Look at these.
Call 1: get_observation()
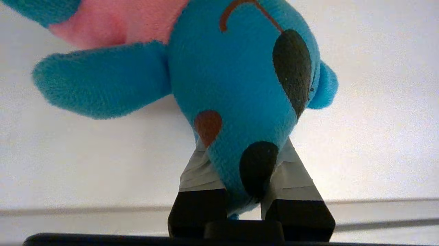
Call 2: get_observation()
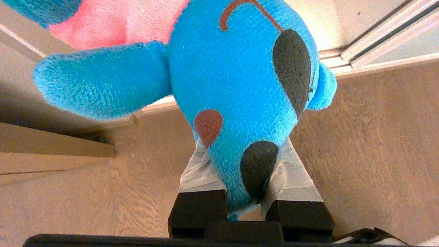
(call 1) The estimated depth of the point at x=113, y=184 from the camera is 19.1 cm.
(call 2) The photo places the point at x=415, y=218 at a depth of 86.5 cm.
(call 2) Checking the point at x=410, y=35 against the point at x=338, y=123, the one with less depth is the point at x=410, y=35.
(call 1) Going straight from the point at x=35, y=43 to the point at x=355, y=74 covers 30.0 cm.
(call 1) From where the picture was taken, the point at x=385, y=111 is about 25.7 cm away.
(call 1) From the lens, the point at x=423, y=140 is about 27.4 cm away.
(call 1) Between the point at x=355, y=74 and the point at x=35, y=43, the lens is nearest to the point at x=35, y=43.
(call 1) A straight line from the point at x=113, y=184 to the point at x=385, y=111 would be 30.0 cm long.
